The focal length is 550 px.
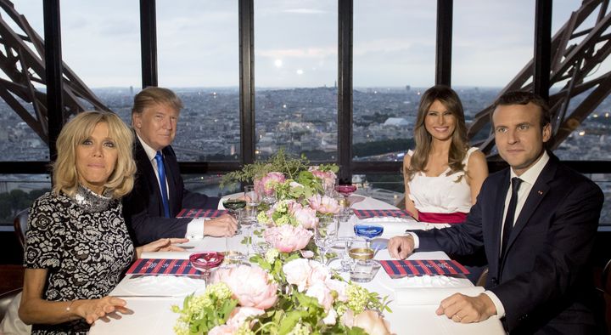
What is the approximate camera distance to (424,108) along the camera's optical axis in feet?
11.6

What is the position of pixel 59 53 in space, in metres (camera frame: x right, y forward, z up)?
(-2.08, 4.61, 0.97)

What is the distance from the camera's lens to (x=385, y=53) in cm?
473

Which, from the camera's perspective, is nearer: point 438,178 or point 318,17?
point 438,178

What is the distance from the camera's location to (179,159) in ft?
16.0

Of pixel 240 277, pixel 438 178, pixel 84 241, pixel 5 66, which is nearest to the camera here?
pixel 240 277

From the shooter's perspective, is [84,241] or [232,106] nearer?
[84,241]

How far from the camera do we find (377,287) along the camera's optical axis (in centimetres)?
184

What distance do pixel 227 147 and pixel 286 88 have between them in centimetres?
74

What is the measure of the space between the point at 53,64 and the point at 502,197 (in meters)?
3.90

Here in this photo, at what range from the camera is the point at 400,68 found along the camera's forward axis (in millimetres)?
4762

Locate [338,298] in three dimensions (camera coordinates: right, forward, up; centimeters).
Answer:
(6, 101, -24)

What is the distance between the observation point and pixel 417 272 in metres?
1.99

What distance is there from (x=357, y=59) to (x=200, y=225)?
2584 millimetres

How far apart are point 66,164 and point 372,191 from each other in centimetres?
322

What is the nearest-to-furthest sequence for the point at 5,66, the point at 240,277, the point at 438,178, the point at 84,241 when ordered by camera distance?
1. the point at 240,277
2. the point at 84,241
3. the point at 438,178
4. the point at 5,66

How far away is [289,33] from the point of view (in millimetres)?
4742

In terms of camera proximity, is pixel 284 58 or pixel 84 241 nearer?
pixel 84 241

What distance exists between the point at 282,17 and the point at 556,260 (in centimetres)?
344

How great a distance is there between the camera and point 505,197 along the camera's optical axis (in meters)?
2.18

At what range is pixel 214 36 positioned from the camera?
15.5ft

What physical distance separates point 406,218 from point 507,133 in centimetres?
99

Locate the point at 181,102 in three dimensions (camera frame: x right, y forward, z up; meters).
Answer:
(-0.77, 3.38, 0.40)
